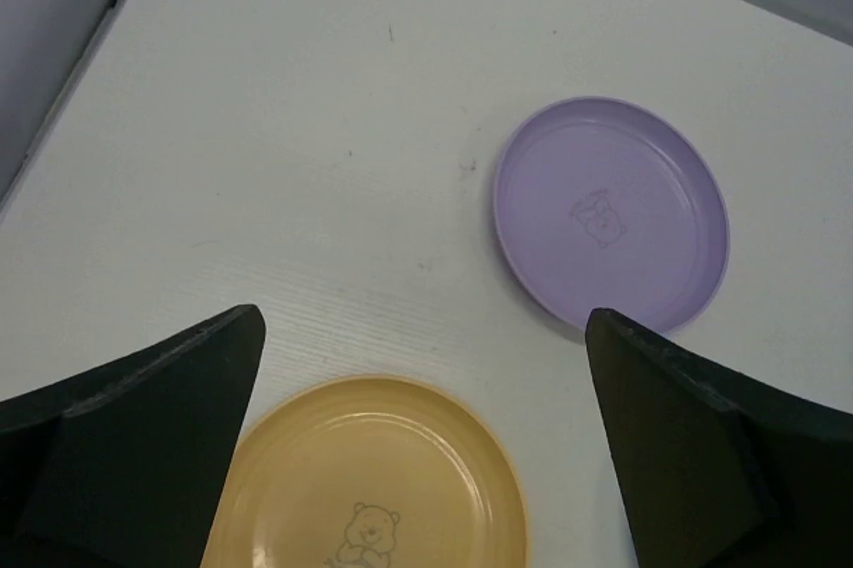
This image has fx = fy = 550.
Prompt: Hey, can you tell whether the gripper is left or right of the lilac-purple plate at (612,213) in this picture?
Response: Left.

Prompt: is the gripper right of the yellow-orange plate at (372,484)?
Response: Yes.

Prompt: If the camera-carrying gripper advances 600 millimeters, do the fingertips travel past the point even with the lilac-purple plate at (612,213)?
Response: Yes.

